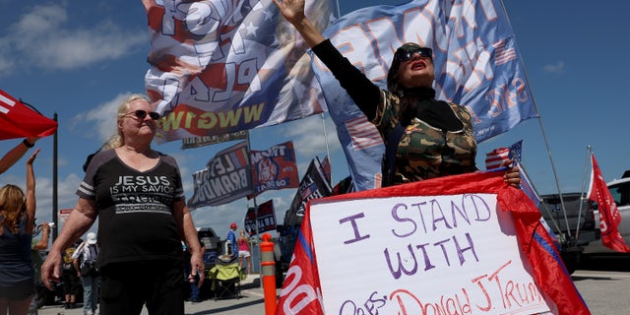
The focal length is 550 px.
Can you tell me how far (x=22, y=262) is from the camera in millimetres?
4828

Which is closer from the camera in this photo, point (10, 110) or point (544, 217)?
point (10, 110)

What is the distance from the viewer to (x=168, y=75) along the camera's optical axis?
10.7 meters

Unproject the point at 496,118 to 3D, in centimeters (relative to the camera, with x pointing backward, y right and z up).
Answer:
(-820, 272, 58)

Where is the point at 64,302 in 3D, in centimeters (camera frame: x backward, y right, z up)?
(-1494, -684, -396)

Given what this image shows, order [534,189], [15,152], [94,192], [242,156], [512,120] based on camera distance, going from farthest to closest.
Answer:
[242,156]
[512,120]
[534,189]
[15,152]
[94,192]

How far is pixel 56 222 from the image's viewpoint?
2253 cm

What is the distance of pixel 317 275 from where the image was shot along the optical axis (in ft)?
6.92

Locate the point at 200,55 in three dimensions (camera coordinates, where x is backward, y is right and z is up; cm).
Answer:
(-1083, -227, 202)

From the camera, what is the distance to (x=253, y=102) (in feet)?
34.6

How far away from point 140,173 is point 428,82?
4.87 ft

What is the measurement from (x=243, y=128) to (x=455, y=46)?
4223 millimetres

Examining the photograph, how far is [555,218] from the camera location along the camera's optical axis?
377 inches

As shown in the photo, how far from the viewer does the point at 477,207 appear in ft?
7.99

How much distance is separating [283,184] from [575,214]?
7.90 m

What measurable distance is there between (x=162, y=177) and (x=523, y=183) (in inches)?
166

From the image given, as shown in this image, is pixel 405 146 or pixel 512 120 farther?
pixel 512 120

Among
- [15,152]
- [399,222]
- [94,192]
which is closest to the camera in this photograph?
[399,222]

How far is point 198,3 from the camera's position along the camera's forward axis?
10914 mm

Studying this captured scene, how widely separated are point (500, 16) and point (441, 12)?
1.00 metres

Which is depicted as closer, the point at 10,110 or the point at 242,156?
the point at 10,110

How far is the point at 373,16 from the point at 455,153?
6.57 m

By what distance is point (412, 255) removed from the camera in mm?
2238
